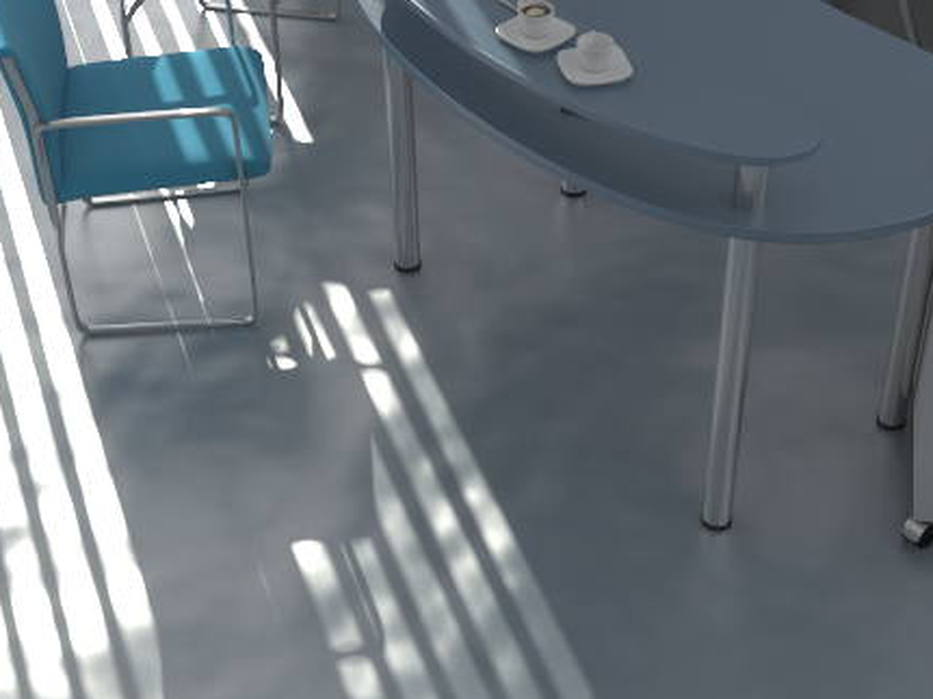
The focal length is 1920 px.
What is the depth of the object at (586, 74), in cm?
328.3
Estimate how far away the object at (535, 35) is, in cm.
336.3
